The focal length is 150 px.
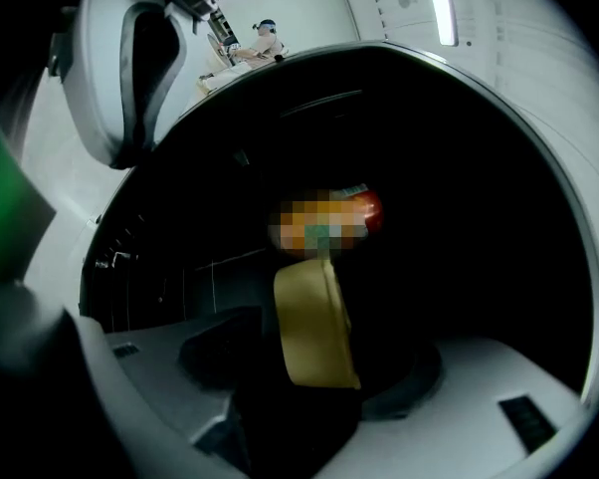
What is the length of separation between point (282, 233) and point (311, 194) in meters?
0.051

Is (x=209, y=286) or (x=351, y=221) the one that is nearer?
(x=351, y=221)

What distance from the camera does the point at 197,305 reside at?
0.363 meters

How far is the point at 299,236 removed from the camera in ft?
0.464

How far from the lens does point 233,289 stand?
35.4cm

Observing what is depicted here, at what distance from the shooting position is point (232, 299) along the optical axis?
0.346m

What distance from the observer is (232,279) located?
36.3cm

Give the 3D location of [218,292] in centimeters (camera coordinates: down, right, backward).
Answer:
(14.1, -21.4, -36.0)

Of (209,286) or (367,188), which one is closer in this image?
(367,188)

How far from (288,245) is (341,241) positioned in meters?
0.052

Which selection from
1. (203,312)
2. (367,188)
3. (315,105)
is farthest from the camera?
(203,312)

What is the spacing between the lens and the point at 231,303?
34.3cm

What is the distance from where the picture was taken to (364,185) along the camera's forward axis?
0.141m

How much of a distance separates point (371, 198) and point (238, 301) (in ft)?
1.174

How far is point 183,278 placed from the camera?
0.403 m

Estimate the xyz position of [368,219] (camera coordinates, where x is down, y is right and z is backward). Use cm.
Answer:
(-1.8, 6.4, -13.0)
